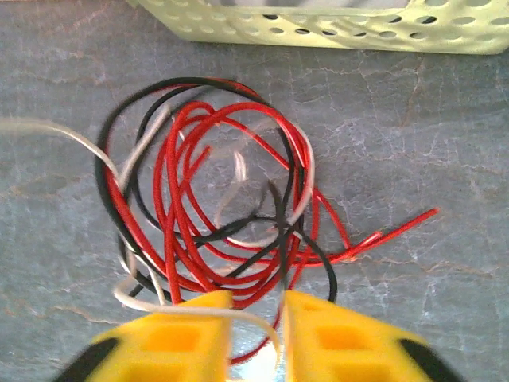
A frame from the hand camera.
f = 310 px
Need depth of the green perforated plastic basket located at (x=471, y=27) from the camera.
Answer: 14 cm.
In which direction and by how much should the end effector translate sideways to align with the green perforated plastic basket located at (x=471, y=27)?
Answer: Right by 9 cm.
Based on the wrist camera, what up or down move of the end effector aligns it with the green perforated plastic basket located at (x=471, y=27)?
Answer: Up by 8 cm.
